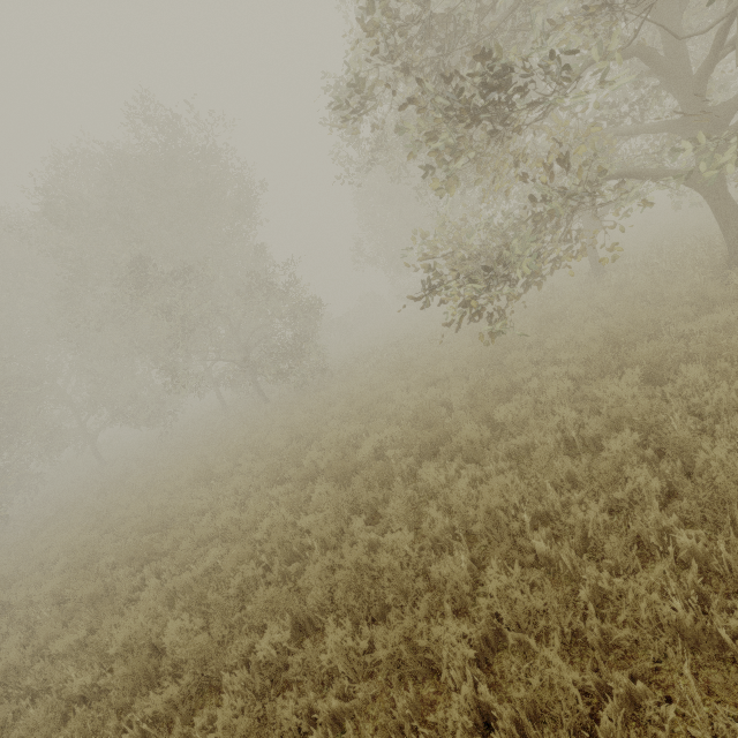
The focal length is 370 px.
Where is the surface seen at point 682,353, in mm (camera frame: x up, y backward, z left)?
(266, -6297, -5343)

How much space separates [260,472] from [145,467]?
11.1 meters

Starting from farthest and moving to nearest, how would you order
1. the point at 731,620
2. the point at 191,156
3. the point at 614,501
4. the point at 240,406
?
the point at 240,406 > the point at 191,156 > the point at 614,501 > the point at 731,620

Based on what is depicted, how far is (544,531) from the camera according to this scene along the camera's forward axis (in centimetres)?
419

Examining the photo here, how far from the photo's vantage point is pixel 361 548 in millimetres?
4840

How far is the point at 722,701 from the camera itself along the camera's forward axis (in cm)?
247

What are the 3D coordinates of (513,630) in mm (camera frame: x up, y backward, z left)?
(-2484, -3510, -1376)

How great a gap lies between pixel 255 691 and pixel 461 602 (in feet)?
7.89

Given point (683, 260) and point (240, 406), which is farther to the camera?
point (240, 406)

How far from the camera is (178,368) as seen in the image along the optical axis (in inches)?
657

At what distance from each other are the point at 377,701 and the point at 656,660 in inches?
93.8

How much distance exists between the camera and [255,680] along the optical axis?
4.03 m

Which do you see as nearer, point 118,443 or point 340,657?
point 340,657

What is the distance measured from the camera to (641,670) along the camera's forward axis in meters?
2.68

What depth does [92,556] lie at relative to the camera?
9.34 metres

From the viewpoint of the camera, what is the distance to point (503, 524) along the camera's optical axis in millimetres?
4285

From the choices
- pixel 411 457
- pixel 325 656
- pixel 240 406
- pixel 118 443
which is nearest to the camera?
pixel 325 656

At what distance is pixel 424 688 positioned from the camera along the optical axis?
3.37 m

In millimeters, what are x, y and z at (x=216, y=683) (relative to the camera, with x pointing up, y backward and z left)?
(-3593, -4219, 1747)

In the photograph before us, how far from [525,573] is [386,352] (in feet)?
48.1

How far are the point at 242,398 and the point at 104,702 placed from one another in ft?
72.3

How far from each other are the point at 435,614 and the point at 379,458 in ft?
14.0
